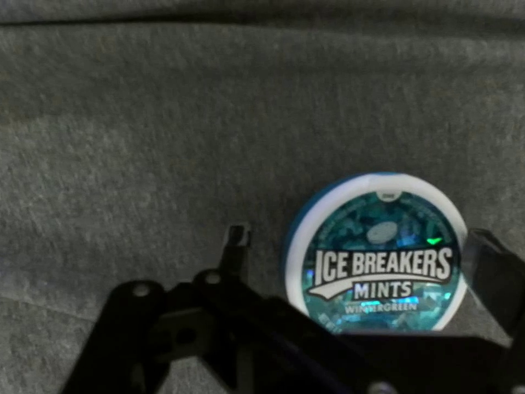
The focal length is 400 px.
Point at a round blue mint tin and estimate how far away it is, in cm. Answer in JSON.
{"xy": [376, 236], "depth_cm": 16.0}
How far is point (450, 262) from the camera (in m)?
0.167
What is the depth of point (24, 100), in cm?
15.3
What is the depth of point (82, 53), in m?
0.147
